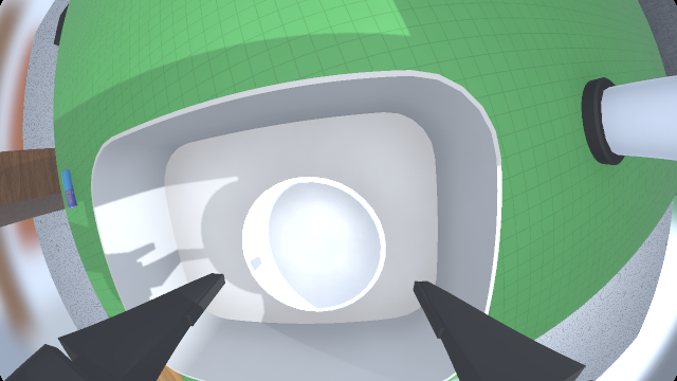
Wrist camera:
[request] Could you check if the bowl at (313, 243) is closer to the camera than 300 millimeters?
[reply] yes
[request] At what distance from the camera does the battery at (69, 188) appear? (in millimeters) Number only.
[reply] 166
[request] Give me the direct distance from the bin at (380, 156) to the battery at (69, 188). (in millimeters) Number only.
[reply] 372
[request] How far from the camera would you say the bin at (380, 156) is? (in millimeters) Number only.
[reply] 151
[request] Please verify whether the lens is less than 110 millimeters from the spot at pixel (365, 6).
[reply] no
